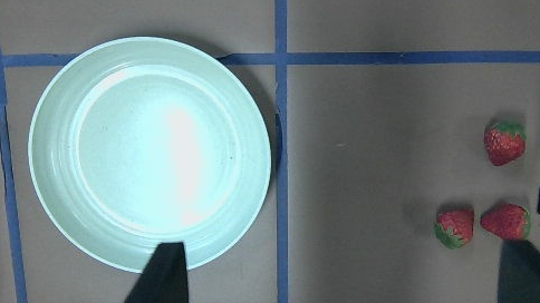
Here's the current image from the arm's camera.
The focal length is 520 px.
Relative position in the image: is the strawberry near column 455, row 224 right or left of the plate near column 151, row 148?
Right.
Toward the plate near column 151, row 148 in the image: is the strawberry near column 455, row 224 moved up or down?
Up.
Can you tell me if the strawberry near column 455, row 224 is too wide for a gripper that opens to 17 millimetres?
Yes.
